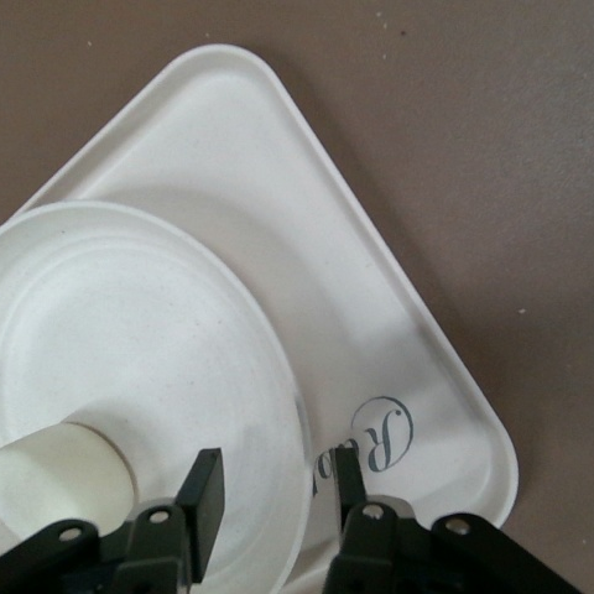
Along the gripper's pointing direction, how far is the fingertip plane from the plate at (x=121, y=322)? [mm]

Around 60 millimeters to go.

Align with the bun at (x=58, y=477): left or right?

Pretty sure it's left.

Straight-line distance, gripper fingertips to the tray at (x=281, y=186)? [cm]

10.9 centimeters from the fingertips.

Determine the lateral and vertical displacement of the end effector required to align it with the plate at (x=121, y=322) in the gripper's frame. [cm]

Move the gripper 7.4 centimeters to the left and 4.3 centimeters up.

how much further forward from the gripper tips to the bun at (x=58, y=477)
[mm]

Close to 33 millimeters.

